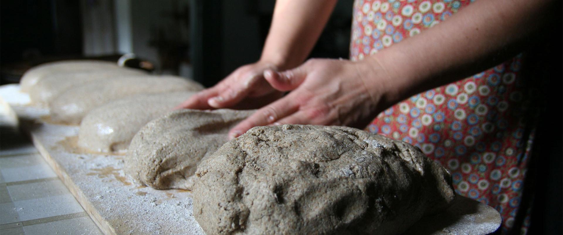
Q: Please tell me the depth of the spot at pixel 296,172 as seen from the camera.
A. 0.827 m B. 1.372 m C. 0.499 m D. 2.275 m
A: C
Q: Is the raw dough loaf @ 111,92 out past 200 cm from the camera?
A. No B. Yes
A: A
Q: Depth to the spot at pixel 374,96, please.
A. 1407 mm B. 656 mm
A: B
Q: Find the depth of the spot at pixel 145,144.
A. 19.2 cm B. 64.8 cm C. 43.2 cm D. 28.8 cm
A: B
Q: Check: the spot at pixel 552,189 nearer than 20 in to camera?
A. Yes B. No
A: B
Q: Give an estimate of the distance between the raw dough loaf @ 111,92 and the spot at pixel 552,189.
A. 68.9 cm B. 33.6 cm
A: A
